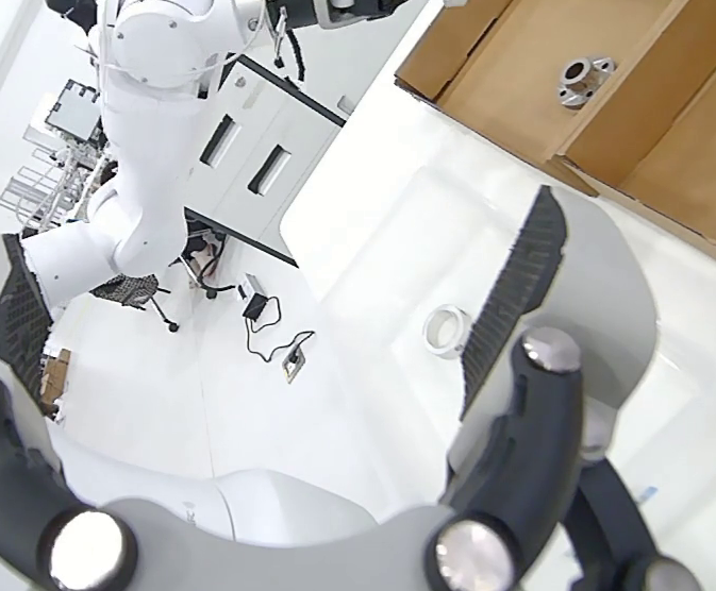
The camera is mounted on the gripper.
Operator: Could you check if the point at (320, 95) is closer to the camera than 1500 mm?
Robot: Yes
Operator: What's the distance to the point at (420, 494) from the camera position? Reply in plain English.
Robot: That's 475 mm.
Operator: Is the gap between the camera and the point at (629, 369) smaller than 40 mm?
Robot: No
Operator: What is the distance between the camera and the point at (429, 260)? Reply in plain English.
Robot: Around 576 mm.
